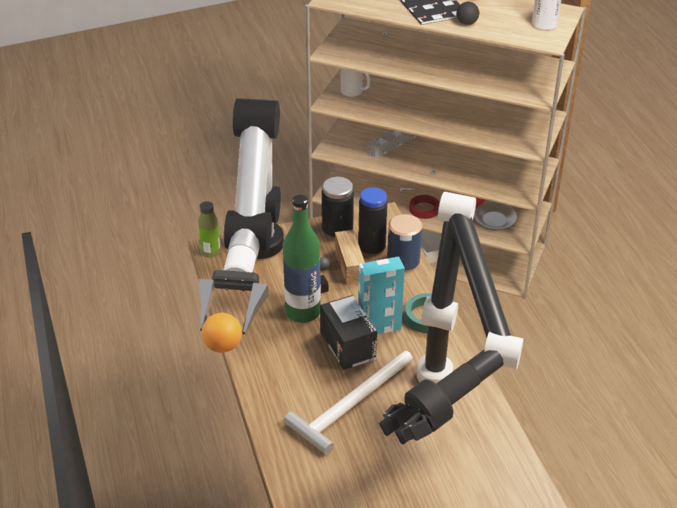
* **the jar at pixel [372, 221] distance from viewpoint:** 2.41 m
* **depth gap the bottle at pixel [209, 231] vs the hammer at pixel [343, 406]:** 0.32 m
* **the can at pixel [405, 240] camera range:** 2.37 m
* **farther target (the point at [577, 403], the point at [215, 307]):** The point at [577, 403]
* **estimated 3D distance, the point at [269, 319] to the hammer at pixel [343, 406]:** 0.31 m
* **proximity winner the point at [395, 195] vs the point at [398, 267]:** The point at [398, 267]
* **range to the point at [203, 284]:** 2.15 m
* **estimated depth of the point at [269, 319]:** 2.32 m
